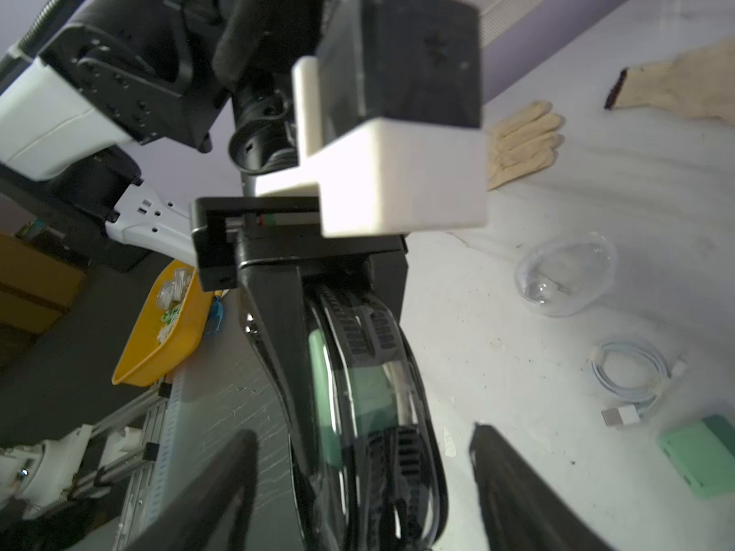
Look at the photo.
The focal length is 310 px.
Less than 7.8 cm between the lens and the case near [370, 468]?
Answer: No.
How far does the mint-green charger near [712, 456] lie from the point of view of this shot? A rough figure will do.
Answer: 23 cm.
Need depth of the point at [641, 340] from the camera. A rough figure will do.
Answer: 31 cm.
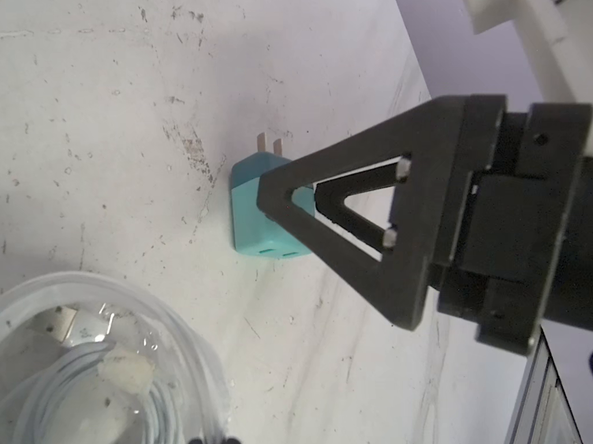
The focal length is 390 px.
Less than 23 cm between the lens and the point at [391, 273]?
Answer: Yes.
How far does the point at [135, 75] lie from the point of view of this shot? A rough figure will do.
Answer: 18 cm.
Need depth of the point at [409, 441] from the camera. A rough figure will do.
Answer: 28 cm.
